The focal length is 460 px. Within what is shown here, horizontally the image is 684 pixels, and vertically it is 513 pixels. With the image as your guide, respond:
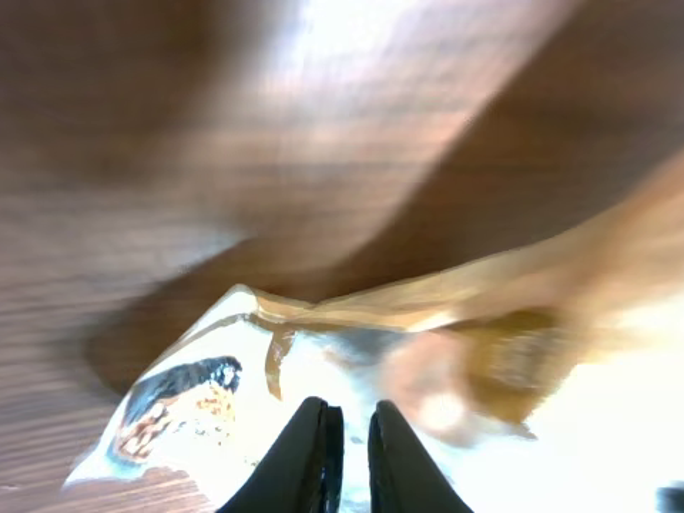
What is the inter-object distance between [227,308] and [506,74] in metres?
0.082

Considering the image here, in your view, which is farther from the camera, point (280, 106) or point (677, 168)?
point (677, 168)

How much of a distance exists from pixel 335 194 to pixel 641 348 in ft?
0.437

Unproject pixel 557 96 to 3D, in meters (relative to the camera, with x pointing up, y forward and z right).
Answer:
(0.036, 0.101, 0.048)

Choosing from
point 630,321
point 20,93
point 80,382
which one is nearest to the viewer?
point 20,93

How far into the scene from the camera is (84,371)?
0.114m

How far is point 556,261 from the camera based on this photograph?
13.1 cm

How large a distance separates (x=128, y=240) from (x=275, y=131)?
0.126 ft

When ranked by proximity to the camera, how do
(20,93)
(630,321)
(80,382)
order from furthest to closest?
1. (630,321)
2. (80,382)
3. (20,93)

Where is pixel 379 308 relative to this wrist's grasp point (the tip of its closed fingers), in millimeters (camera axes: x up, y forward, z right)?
(20, 28, 9)

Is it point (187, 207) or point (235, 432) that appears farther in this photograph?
point (235, 432)

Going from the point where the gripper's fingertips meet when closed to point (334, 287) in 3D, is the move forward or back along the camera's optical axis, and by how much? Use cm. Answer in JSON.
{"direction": "forward", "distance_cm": 2.3}

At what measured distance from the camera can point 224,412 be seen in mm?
125

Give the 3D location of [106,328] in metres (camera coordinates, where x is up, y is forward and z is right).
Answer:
(-0.017, 0.109, -0.055)

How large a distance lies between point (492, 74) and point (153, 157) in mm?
70

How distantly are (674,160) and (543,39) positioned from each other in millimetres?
58

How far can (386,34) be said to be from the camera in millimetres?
86

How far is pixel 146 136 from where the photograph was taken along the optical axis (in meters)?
0.086

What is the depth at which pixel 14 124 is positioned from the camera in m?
0.080

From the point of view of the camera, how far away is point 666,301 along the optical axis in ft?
0.503

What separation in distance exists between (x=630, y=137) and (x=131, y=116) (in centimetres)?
11.3

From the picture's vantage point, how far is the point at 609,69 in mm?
100

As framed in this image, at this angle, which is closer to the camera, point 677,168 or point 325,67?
point 325,67

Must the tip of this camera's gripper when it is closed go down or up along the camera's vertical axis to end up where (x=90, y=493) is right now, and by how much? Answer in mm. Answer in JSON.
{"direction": "down", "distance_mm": 38}

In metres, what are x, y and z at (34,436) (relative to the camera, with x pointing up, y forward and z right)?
(-0.048, 0.123, -0.081)

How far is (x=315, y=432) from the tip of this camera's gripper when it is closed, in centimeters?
2.0

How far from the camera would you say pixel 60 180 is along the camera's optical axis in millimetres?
87
